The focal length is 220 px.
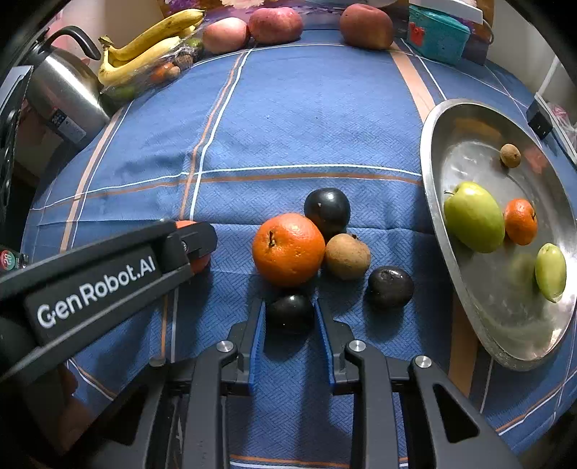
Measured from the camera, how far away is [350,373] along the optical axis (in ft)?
0.222

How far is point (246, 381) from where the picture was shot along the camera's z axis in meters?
0.065

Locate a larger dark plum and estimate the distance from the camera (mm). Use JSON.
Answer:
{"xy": [326, 211], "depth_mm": 121}

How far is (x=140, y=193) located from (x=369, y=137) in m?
0.210

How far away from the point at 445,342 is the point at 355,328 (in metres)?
0.065

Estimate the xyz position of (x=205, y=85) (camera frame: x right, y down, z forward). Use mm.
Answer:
(-102, -202, 206)

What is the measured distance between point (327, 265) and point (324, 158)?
0.081 m

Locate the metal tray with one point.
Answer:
(432,173)

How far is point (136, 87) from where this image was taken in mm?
225

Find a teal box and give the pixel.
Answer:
(437, 34)

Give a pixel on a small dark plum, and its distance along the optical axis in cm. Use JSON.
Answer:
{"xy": [290, 314], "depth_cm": 11.2}

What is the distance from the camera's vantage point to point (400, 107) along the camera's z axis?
154 mm

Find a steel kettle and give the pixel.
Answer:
(65,94)

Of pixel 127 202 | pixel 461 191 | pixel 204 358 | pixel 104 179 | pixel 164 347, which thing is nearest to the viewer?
pixel 204 358

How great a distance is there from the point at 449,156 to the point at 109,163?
37.5 cm

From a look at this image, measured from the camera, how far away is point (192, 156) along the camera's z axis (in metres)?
0.171

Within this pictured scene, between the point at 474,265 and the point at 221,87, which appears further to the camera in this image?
the point at 221,87

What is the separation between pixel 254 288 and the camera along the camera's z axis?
136mm

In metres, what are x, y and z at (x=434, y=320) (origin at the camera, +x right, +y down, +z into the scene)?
(0.093, 0.046, 0.113)

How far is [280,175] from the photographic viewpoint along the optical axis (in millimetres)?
153

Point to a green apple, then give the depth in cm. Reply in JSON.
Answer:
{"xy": [472, 216], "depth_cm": 9.5}

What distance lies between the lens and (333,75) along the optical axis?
177 mm

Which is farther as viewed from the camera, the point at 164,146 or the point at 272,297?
the point at 164,146
